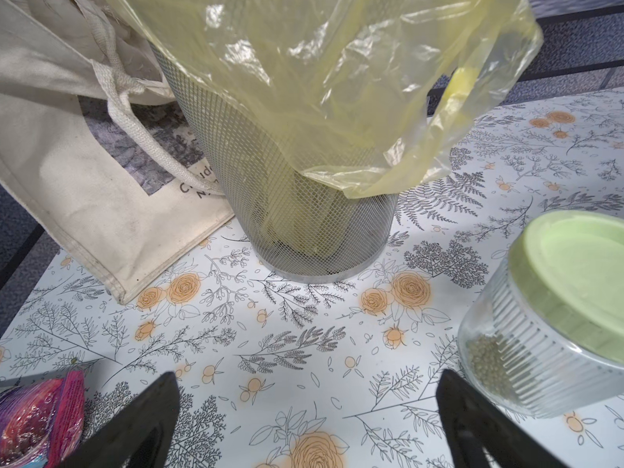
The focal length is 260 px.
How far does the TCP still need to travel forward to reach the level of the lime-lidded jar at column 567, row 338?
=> 0.9 in.
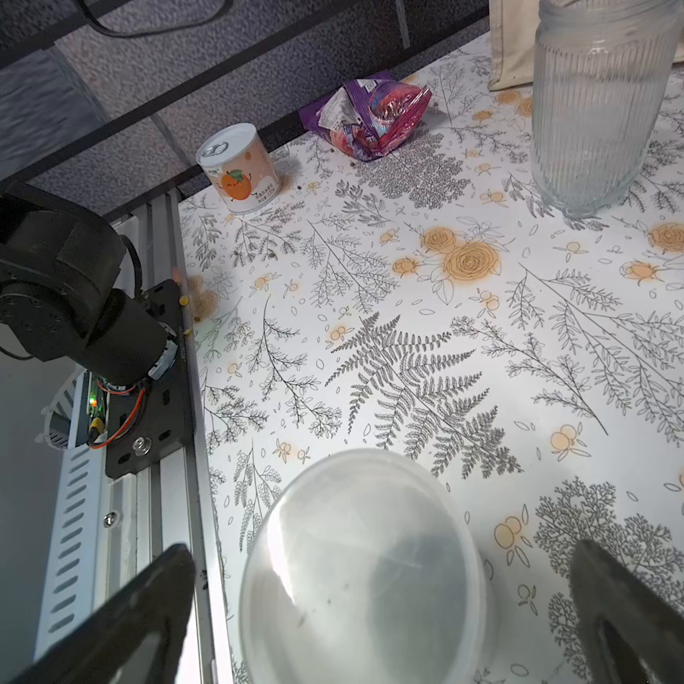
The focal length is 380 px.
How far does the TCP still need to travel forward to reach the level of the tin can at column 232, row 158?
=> 15.3 in.
